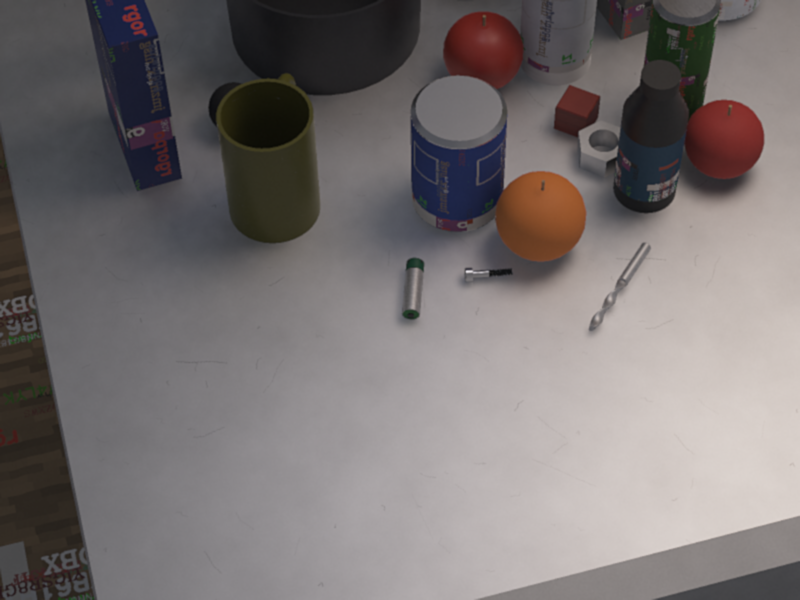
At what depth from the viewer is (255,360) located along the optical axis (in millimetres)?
1425

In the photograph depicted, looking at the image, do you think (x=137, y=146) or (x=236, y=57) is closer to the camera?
(x=137, y=146)

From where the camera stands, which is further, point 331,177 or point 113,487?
point 331,177

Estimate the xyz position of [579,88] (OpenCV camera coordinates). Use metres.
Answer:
(0.148, -0.175, 1.546)

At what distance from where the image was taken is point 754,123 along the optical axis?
58.61 inches

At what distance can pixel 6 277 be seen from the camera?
236.0 cm

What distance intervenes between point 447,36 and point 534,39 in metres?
0.072

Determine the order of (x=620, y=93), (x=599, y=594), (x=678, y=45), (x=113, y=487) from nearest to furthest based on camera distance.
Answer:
(x=599, y=594) < (x=113, y=487) < (x=678, y=45) < (x=620, y=93)

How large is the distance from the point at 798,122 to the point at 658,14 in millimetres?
182

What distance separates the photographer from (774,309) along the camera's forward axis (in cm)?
144.7

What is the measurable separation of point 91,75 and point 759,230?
577 millimetres

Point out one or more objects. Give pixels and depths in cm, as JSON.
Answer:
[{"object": "mug", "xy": [275, 176], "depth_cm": 142.5}]

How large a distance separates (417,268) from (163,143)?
0.227m

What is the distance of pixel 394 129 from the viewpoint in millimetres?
1560

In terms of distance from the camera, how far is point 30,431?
87.60 inches

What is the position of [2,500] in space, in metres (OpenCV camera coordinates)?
(-0.460, 0.232, 2.170)

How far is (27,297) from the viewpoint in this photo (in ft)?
7.681

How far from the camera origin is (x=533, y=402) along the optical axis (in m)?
1.400
